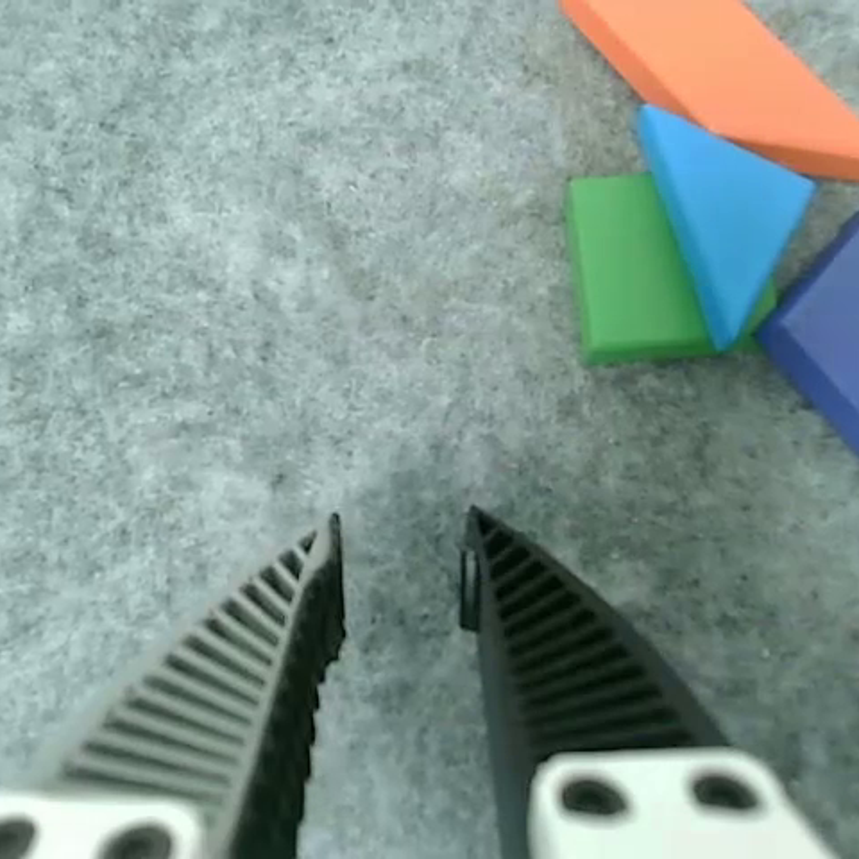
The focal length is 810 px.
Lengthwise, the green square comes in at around 0.034m.
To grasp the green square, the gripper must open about 0.019m.
